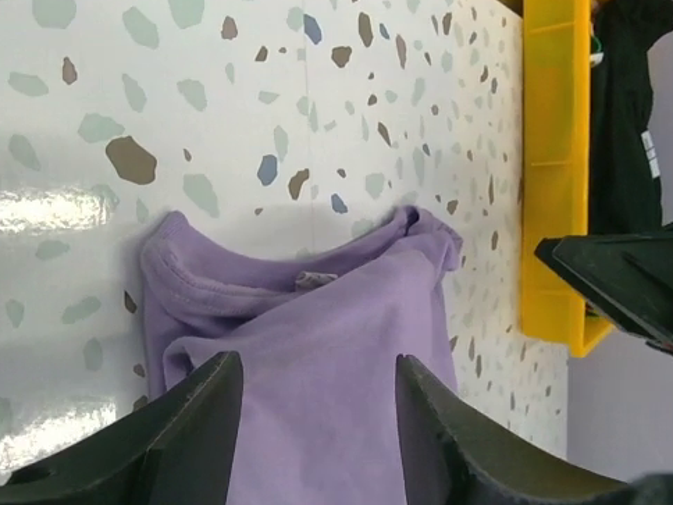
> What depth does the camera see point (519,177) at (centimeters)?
53.2 cm.
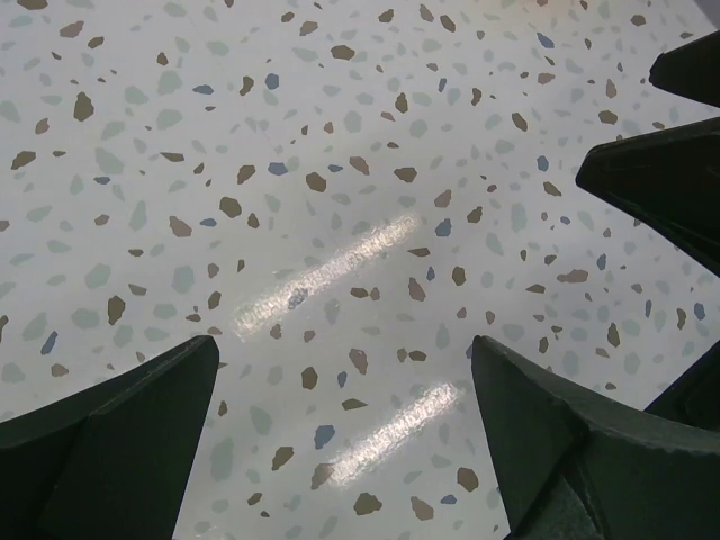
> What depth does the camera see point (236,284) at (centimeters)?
32.8 cm.
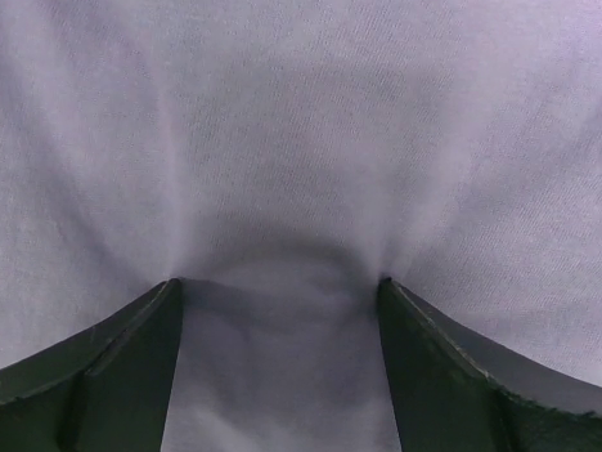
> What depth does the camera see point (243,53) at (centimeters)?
12.6 cm.
